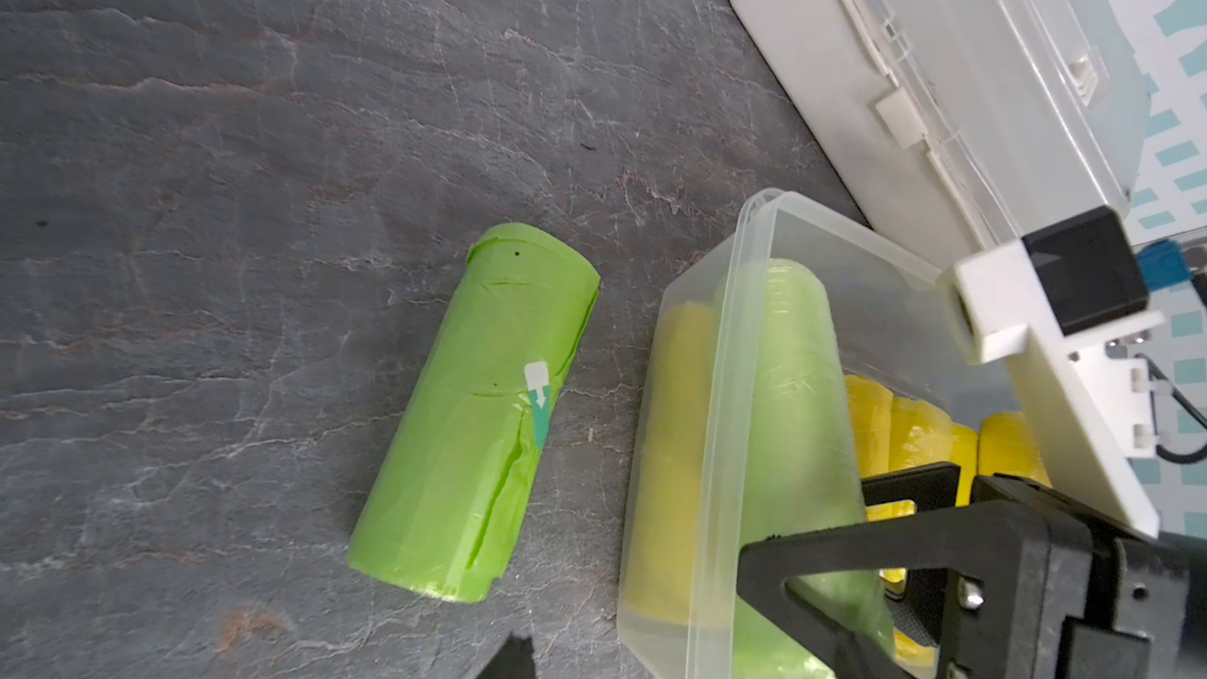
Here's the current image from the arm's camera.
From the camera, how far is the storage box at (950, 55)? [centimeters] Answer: Roughly 27.5 centimeters from the viewpoint.
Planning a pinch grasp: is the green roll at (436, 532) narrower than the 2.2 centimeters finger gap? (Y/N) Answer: N
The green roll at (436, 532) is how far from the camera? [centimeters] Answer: That's 16.3 centimeters.
